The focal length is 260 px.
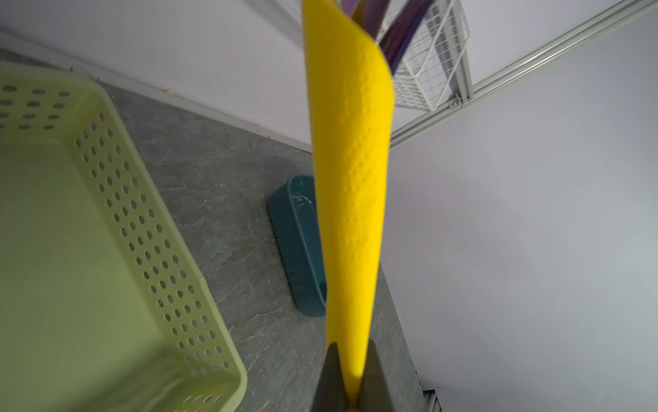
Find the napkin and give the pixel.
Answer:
(349, 179)

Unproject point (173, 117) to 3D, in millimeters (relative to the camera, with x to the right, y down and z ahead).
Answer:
(-220, -118, 394)

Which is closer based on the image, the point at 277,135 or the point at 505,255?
the point at 277,135

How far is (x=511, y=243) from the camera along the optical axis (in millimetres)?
684

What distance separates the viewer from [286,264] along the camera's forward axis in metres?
0.451

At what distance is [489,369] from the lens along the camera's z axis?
70.5 centimetres

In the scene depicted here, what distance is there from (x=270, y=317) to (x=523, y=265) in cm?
66.1

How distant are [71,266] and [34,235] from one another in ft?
0.114

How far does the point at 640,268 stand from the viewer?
0.555m

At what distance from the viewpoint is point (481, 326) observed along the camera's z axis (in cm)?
71.7

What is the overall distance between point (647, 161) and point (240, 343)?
90.1 cm

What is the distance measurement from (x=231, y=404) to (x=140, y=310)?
128 millimetres

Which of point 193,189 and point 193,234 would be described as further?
point 193,189

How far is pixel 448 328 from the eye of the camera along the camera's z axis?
2.491 feet

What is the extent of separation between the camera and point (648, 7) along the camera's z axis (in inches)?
21.55

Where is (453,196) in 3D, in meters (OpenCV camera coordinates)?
(0.372, -0.025, 0.760)

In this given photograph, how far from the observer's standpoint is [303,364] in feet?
1.384

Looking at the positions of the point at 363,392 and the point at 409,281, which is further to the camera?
the point at 409,281
